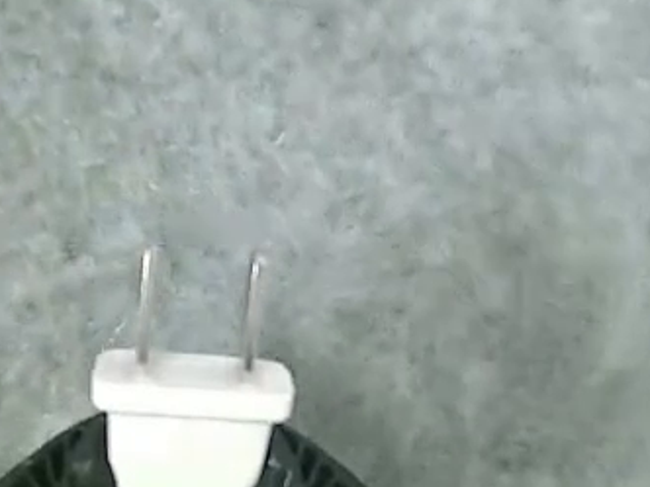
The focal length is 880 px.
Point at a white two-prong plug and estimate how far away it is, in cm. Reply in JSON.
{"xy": [192, 413], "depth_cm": 11.1}
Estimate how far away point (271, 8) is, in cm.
16.8
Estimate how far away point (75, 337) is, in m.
0.16
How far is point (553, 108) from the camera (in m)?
0.18
